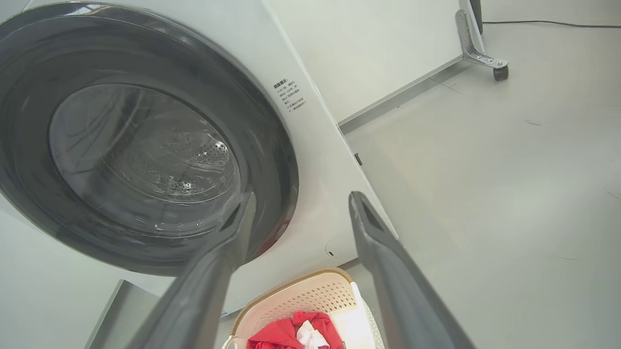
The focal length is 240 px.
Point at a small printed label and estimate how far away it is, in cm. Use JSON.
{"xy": [287, 88], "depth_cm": 33.7}
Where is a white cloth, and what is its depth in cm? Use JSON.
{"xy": [304, 337], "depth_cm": 47.4}
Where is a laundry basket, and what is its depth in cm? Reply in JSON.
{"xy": [324, 292], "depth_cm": 51.6}
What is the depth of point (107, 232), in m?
0.455
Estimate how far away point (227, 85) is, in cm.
30.9
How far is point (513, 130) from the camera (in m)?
0.641
